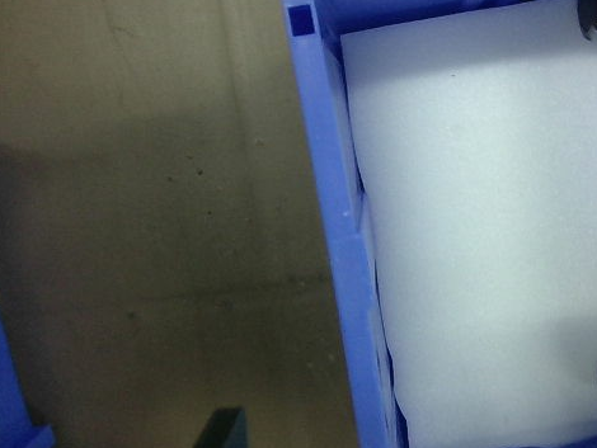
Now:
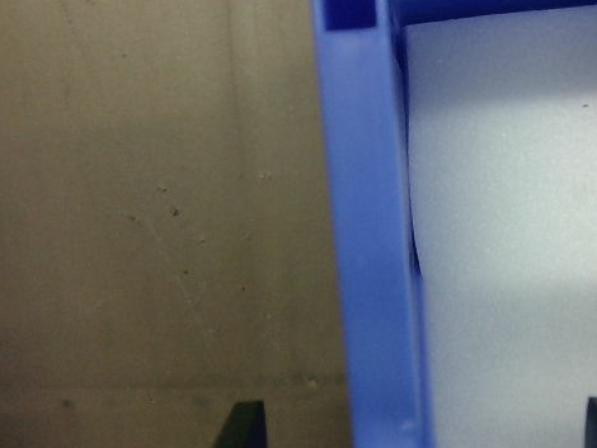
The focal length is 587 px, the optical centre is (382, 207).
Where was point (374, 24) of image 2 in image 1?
[314, 34]
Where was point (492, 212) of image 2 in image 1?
[405, 147]
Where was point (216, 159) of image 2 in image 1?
[224, 133]
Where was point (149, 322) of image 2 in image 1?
[186, 250]
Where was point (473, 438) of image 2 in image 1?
[410, 299]
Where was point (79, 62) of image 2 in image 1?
[128, 77]
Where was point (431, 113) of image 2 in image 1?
[360, 88]
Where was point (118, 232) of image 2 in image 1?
[161, 189]
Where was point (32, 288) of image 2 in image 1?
[103, 234]
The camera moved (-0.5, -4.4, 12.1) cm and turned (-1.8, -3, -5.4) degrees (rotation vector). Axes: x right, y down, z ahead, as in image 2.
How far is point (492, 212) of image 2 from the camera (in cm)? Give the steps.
Match in image 1: (405, 147)
Lens distortion: small
Corrected for the turn = (405, 147) rotated by (1.8, 3, 5.4) degrees = (442, 132)
Parallax in y = 132 - 212 = -80 px
Pixels from centre = 132 - 207 = -75 px
Depth = (focal length × move down - pixels from centre × move ahead) / parallax = (587 × (-4.4) - (-75) × 12.1) / (-80) = (-2582.8 - (-907.5)) / (-80) = -1675.3 / (-80) = 20.9 cm
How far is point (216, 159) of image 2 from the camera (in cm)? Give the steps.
Match in image 1: (224, 133)
Lens distortion: small
Corrected for the turn = (224, 133) rotated by (1.8, 3, 5.4) degrees = (264, 102)
Parallax in y = 102 - 159 = -57 px
Pixels from centre = 102 - 207 = -105 px
Depth = (focal length × move down - pixels from centre × move ahead) / parallax = (587 × (-4.4) - (-105) × 12.1) / (-57) = (-2582.8 - (-1270.5)) / (-57) = -1312.3 / (-57) = 23.0 cm
